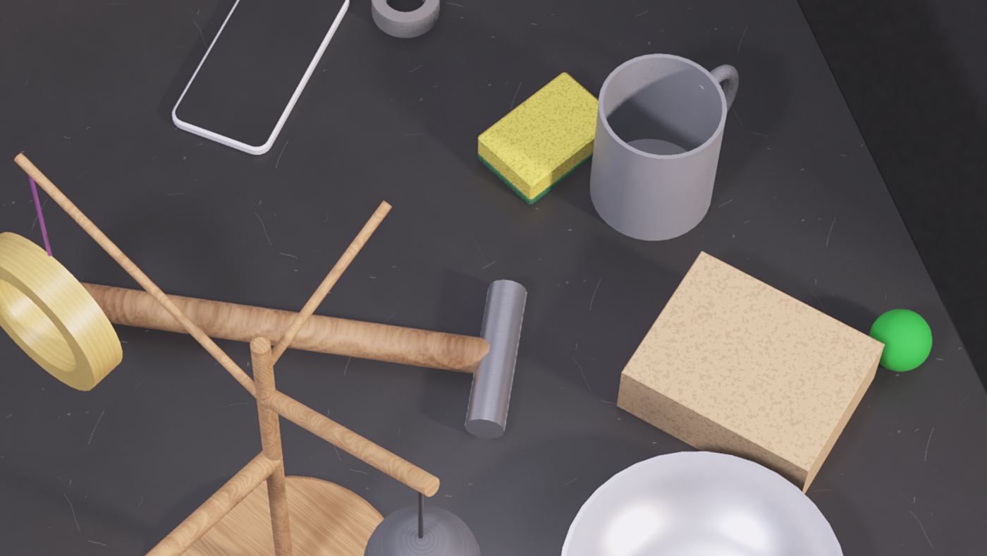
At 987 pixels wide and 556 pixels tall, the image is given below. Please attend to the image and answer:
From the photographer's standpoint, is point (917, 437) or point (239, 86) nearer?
point (917, 437)

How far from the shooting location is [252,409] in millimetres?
1671

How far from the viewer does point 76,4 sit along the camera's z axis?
184.5cm

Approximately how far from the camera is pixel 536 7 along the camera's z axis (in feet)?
6.085

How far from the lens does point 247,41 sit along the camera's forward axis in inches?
71.69

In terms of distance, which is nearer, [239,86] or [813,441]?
[813,441]

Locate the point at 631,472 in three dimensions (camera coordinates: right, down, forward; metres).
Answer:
(0.090, 0.126, 1.599)

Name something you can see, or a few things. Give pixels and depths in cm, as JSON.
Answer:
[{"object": "sponge", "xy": [542, 138], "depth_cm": 175.9}, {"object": "ball", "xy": [902, 339], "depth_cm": 166.5}]

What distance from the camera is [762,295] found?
1671 millimetres

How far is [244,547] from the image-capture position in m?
1.602

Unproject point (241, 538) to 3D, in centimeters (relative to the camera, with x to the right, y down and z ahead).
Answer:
(-16.4, 17.0, 160.5)

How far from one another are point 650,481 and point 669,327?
11.0cm

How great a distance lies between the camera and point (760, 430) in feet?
5.306

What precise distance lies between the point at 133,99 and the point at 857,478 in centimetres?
59.1

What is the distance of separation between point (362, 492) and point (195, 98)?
339 mm

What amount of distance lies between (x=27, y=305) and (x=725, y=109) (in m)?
0.490

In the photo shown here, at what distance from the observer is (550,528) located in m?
1.630
